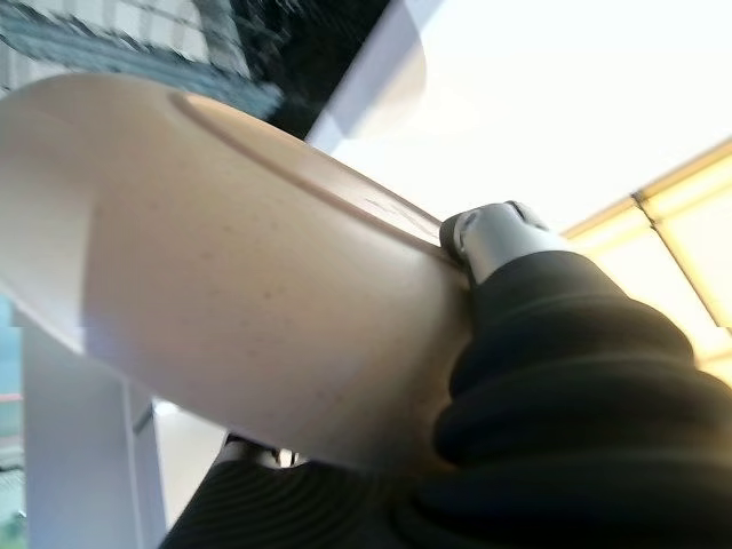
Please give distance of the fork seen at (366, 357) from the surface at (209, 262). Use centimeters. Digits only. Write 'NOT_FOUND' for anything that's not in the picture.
NOT_FOUND
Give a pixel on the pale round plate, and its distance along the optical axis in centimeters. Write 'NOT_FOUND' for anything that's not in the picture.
(229, 262), 6.7 cm
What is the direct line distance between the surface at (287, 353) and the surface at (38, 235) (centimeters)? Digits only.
5.2
